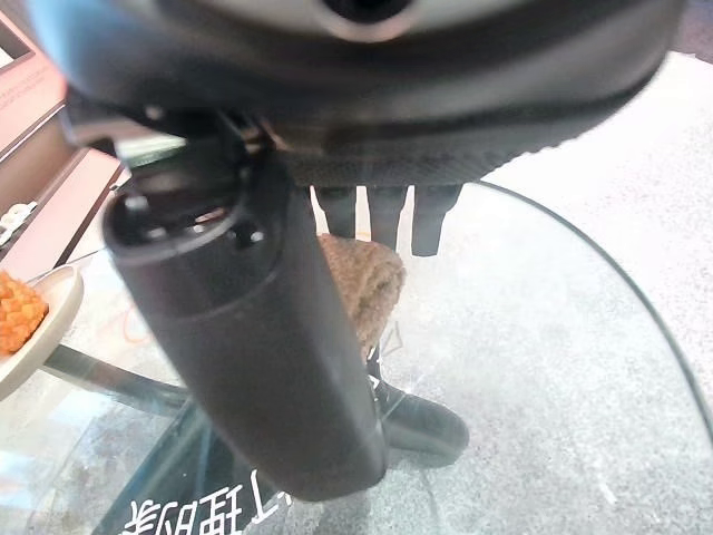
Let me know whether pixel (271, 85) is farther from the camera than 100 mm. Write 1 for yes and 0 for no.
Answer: 0
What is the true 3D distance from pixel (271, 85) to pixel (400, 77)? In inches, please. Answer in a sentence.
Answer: The direct distance between pixel (271, 85) and pixel (400, 77) works out to 0.7 in.
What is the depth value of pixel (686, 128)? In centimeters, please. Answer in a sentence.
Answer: Pixel (686, 128) has a depth from the camera of 55.5 cm.
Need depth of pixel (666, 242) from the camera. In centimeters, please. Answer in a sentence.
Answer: In this image, the depth of pixel (666, 242) is roughly 46.2 cm.
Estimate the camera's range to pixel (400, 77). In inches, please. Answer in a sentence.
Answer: The depth of pixel (400, 77) is 1.8 in.
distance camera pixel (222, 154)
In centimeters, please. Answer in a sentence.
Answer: Along the camera's viewing axis, pixel (222, 154) is 5.4 cm out.
